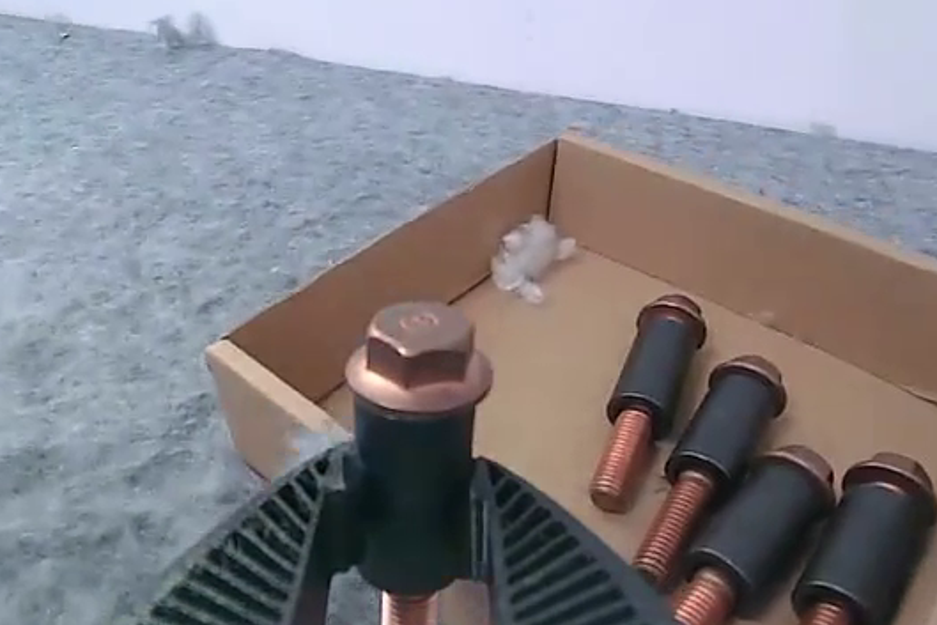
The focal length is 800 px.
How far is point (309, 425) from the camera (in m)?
0.17
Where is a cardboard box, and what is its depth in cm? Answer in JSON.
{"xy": [888, 342], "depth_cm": 23.2}
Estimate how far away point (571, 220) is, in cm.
28.9
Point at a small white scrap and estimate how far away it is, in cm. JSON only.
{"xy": [534, 245], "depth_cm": 27.2}
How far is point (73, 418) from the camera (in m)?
0.23
